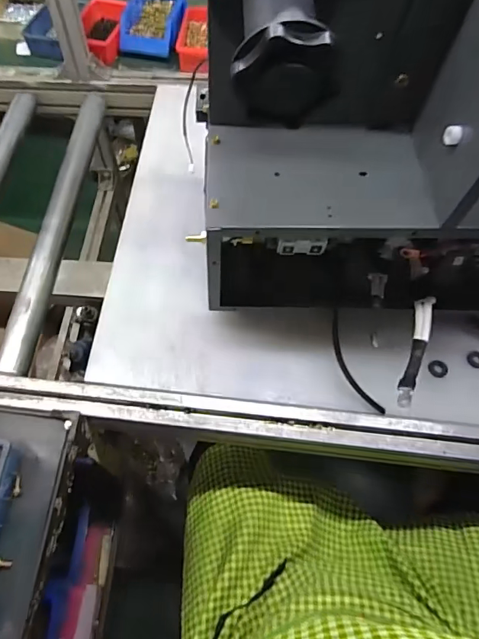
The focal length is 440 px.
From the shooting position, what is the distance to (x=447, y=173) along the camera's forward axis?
0.418 m

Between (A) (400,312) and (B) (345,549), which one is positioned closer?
(A) (400,312)

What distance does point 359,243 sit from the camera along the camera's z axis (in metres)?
0.597

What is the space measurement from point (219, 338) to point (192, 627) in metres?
0.356

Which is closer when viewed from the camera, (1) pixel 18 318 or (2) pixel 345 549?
(1) pixel 18 318

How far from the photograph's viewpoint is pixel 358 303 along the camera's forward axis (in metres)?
0.611

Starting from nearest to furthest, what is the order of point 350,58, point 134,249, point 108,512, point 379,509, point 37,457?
1. point 350,58
2. point 37,457
3. point 134,249
4. point 108,512
5. point 379,509

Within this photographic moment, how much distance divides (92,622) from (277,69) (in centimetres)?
90.5

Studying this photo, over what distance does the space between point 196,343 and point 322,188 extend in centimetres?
26.4

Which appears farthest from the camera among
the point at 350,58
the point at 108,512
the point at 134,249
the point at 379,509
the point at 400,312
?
the point at 379,509

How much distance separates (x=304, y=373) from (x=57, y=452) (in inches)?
12.48

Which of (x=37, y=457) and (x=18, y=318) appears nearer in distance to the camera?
(x=37, y=457)

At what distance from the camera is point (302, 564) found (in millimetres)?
624

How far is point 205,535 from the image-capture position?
25.71 inches

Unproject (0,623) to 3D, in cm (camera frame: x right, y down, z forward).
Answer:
(-24.5, 30.6, 45.1)

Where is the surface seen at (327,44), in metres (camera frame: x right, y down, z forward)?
(0.052, -0.166, 0.263)

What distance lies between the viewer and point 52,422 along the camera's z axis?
53.4 centimetres

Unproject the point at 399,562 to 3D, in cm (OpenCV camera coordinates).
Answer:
(20.5, 31.6, 64.6)

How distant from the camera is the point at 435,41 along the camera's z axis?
41.0 centimetres

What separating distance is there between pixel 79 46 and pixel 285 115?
2.237ft

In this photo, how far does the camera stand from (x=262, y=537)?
0.632 meters

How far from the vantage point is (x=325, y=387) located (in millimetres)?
579

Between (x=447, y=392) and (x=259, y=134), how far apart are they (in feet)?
1.301
